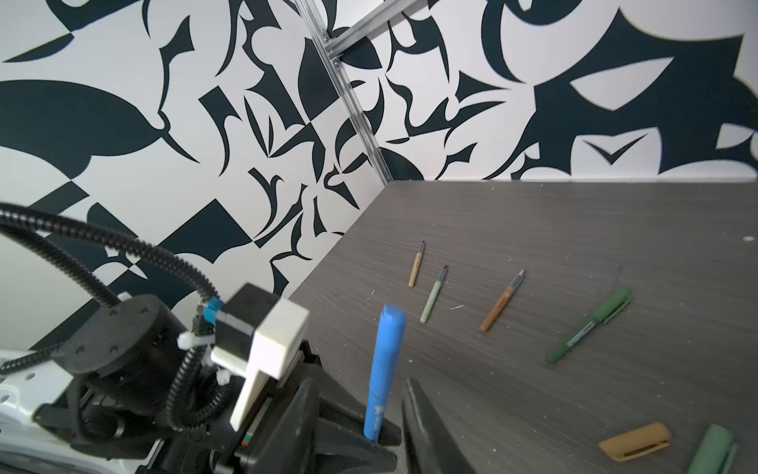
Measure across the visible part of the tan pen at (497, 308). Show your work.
Actual size ≈ 12.2 cm
Endpoints: (482, 331), (524, 270)
Apparent size = √((524 − 482)² + (331 − 270)²) = 74 px
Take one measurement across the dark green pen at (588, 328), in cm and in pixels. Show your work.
Actual size ≈ 13.5 cm
Endpoints: (551, 363), (629, 290)
Apparent size = √((629 − 551)² + (363 − 290)²) = 107 px
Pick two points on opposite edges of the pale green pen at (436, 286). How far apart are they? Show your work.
Actual size ≈ 11.8 cm
Endpoints: (422, 322), (445, 265)
Apparent size = √((445 − 422)² + (322 − 265)²) = 61 px
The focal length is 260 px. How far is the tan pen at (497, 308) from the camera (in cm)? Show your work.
Distance from the camera = focal length × actual size ÷ apparent size = 260 × 12.2 ÷ 74 = 42.9 cm
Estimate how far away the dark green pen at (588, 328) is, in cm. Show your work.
Distance from the camera = focal length × actual size ÷ apparent size = 260 × 13.5 ÷ 107 = 32.8 cm
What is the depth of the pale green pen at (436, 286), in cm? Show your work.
Distance from the camera = focal length × actual size ÷ apparent size = 260 × 11.8 ÷ 61 = 50.3 cm
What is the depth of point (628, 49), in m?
0.40
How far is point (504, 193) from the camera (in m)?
0.60
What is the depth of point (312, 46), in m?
0.73
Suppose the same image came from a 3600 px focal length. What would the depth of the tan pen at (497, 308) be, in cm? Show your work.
Distance from the camera = focal length × actual size ÷ apparent size = 3600 × 12.2 ÷ 74 = 593.5 cm
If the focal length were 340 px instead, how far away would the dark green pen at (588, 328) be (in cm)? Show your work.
Distance from the camera = focal length × actual size ÷ apparent size = 340 × 13.5 ÷ 107 = 42.9 cm
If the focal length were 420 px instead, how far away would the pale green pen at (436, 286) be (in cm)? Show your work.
Distance from the camera = focal length × actual size ÷ apparent size = 420 × 11.8 ÷ 61 = 81.2 cm
